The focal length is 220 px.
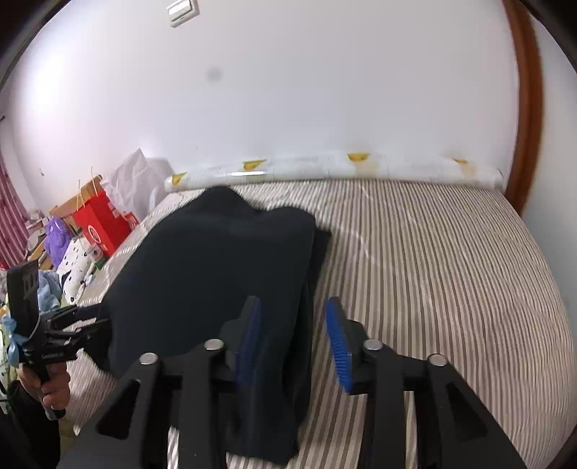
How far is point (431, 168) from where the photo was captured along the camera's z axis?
39.1 centimetres

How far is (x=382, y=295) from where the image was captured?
0.244 m

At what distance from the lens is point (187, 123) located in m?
0.513

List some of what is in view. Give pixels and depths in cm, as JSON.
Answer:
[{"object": "white wall", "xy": [289, 90], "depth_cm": 42.0}, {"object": "striped mattress", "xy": [451, 271], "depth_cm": 24.3}]

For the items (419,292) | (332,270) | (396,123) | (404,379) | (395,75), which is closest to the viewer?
(404,379)

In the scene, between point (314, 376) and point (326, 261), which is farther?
point (326, 261)

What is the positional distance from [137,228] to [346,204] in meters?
0.483

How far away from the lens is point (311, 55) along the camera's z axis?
0.351 metres

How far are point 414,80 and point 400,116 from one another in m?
0.098

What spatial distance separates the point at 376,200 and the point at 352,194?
49mm

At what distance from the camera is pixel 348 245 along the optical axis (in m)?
0.316

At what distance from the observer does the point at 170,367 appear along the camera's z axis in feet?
0.213

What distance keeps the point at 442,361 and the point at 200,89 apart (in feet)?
2.108

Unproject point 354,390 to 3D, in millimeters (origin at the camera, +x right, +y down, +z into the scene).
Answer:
(23, 53, 64)

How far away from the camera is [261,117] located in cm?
47.7

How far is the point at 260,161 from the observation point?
52.5 centimetres

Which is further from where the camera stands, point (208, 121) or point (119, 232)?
point (119, 232)

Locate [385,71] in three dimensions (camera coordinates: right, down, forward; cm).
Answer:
(20.6, -36.3, 33.8)
